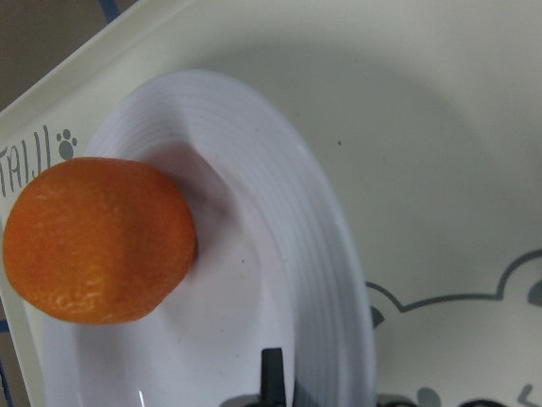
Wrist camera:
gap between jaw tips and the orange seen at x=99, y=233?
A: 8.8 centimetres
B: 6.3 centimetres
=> A
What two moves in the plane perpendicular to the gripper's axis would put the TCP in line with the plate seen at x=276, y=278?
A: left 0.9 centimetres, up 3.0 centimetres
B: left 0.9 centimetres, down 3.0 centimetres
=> A
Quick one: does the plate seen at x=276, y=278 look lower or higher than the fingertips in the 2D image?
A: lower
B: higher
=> B
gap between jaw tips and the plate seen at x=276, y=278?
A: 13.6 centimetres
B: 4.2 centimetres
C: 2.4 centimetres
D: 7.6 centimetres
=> B
